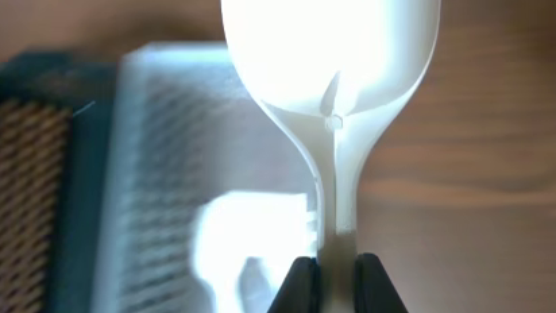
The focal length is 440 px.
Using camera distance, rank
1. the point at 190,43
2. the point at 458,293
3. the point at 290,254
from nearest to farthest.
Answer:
the point at 458,293 → the point at 290,254 → the point at 190,43

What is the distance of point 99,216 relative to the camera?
38.6cm

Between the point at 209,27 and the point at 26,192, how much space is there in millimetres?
195

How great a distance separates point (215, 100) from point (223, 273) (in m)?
0.136

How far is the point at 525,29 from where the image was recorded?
0.291 metres

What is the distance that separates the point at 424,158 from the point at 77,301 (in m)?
0.302

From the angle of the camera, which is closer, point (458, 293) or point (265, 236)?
point (458, 293)

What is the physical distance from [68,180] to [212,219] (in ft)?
0.448

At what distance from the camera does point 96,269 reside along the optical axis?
1.259 ft

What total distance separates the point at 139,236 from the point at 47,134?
13.9cm

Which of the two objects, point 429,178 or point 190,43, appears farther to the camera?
point 190,43

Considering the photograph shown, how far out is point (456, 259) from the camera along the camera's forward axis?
0.968 feet

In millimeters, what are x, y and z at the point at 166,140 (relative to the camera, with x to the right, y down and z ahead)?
(-79, -12, 327)

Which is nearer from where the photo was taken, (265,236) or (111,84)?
(111,84)

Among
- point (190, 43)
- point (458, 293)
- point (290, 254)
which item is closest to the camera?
point (458, 293)

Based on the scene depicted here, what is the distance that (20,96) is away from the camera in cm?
34.8

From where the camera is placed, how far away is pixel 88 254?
0.385 meters

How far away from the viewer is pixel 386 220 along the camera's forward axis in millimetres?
314

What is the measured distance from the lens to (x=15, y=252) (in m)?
0.366

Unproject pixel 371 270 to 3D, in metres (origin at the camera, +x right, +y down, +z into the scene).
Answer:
(0.018, 0.022, 0.083)

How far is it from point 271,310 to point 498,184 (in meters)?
0.267

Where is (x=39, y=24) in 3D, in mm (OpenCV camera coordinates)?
(-228, -128, 442)

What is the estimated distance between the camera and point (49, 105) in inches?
14.71
